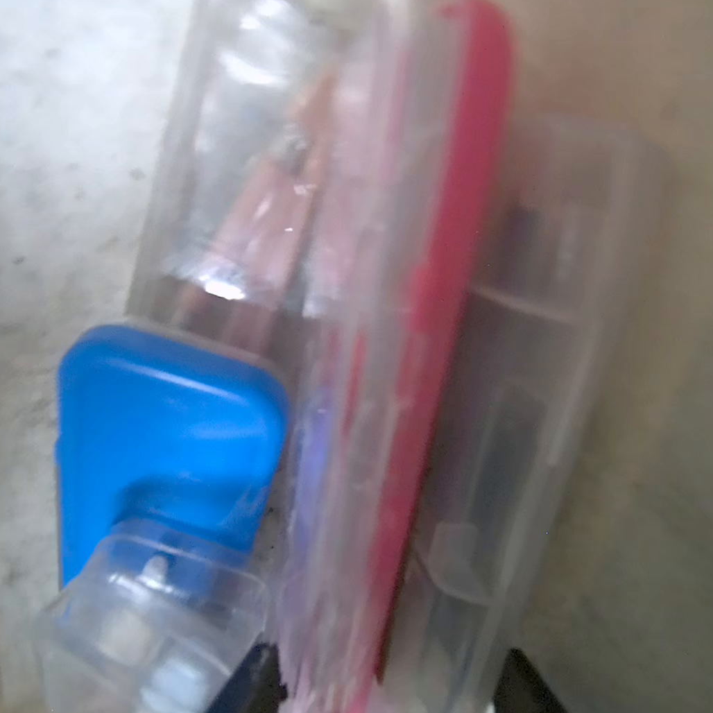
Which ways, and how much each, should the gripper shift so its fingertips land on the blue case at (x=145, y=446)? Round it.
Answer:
2 in to the left, 1 in up and 1 in forward
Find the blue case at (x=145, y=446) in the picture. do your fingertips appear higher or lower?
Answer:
lower
